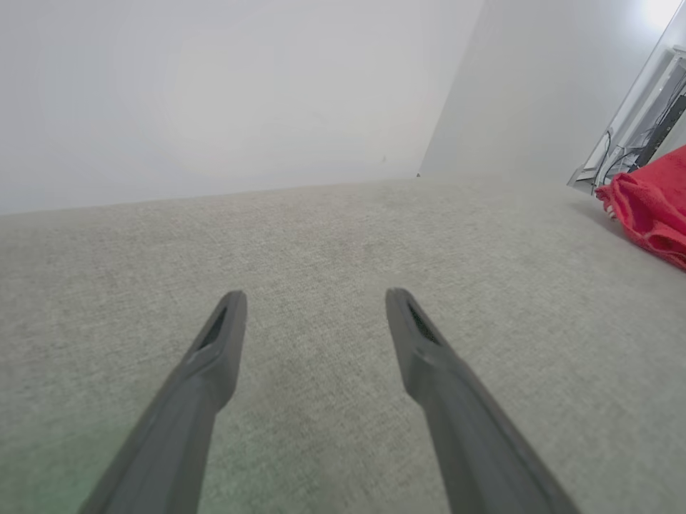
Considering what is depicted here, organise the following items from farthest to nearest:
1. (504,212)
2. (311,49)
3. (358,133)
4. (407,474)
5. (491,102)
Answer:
(491,102) → (358,133) → (311,49) → (504,212) → (407,474)

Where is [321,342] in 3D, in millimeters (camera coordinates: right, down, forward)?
(-9, 36, 148)

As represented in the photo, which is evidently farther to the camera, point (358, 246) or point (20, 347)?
point (358, 246)

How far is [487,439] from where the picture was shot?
65 millimetres

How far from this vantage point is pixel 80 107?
0.961 ft

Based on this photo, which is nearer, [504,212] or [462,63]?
[504,212]

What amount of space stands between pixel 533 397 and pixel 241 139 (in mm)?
392

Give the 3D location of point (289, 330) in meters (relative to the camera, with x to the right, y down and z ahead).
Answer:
(-0.023, 0.031, 0.150)

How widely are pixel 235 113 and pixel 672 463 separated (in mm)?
436

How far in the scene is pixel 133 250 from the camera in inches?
6.96

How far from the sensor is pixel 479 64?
25.84 inches

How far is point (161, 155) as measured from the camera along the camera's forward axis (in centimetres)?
36.4

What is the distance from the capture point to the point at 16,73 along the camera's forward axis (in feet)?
0.82

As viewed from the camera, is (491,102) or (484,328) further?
(491,102)

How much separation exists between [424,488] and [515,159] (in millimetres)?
1013

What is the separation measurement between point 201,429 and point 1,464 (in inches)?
3.18

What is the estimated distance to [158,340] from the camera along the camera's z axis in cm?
13.5

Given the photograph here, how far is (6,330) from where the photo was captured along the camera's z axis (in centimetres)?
12.7

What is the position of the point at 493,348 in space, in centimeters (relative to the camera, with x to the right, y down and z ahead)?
(6.8, 4.1, 16.3)

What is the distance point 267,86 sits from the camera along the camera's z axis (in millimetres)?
403

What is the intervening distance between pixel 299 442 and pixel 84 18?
36.0 cm

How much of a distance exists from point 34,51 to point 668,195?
24.24 inches

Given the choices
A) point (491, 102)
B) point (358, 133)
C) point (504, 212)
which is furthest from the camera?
point (491, 102)
